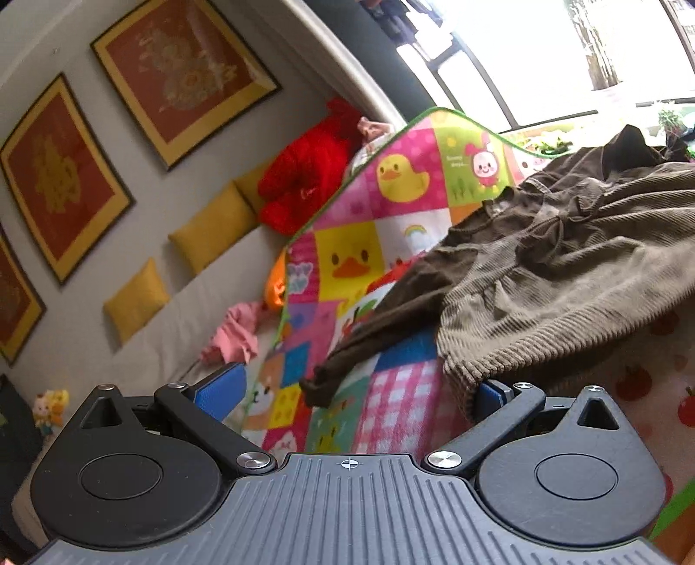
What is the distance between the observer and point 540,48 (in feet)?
5.330

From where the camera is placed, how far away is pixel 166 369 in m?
1.251

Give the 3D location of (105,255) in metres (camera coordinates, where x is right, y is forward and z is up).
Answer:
(-1.234, 1.312, 0.162)

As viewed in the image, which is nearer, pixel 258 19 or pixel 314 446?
pixel 314 446

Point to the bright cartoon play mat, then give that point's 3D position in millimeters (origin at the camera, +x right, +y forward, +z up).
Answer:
(347, 244), at (-3, 832, 111)

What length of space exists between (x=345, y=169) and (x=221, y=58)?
0.957 m

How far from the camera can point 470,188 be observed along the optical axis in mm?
716

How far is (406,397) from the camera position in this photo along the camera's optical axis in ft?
0.978

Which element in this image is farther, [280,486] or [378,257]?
[378,257]

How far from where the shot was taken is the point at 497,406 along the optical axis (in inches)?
3.73

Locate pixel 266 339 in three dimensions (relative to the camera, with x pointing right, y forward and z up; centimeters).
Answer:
(-23.7, 91.2, -14.9)

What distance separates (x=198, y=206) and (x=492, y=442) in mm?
1565

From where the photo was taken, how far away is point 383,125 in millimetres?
1017

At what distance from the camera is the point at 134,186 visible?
1.287 meters

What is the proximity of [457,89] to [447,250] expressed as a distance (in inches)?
125.78

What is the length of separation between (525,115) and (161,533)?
127.23 inches

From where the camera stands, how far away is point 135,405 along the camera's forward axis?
0.081 m

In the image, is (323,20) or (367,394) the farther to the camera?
(323,20)

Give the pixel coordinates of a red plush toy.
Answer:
(308, 183)
